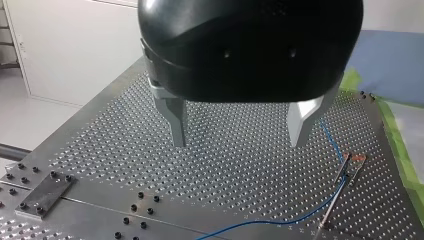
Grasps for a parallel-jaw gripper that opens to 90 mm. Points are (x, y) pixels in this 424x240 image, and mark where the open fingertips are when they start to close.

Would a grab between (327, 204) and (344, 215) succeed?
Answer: No

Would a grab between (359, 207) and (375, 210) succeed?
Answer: No

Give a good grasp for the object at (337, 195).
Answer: [[332, 186], [349, 194]]

